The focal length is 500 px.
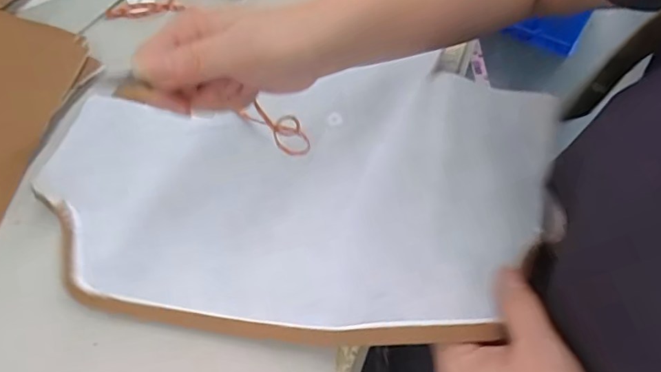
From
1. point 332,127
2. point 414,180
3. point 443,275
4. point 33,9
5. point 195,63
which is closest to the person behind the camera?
point 195,63

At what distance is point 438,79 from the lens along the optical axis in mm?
352

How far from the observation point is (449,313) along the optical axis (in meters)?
0.285

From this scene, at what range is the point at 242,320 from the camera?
31.2cm

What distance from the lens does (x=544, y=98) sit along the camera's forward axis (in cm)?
36.9

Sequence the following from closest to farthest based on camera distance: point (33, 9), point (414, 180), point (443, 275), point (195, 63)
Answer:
point (195, 63), point (443, 275), point (414, 180), point (33, 9)

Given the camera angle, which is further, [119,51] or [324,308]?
[119,51]

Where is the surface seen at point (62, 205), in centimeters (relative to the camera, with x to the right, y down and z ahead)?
(-19.5, 1.5, 35.7)

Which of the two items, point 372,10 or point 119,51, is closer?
point 372,10

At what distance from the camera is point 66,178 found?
371 millimetres

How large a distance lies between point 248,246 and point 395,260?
102 mm

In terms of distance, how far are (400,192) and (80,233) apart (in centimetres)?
22.4

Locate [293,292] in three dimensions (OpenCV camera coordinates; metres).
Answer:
(-0.024, 0.068, 0.315)

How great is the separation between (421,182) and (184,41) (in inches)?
6.49

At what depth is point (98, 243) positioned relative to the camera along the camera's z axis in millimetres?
341

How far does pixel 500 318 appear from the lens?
0.943 feet

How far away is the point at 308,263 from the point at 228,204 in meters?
0.082

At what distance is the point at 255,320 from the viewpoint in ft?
1.021

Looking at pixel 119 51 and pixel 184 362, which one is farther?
pixel 119 51

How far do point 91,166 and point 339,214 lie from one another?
0.197 m

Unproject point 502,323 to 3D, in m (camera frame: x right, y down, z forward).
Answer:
(0.098, 0.079, 0.287)

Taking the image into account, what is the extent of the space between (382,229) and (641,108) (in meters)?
0.154

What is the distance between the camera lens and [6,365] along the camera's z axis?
11.82 inches
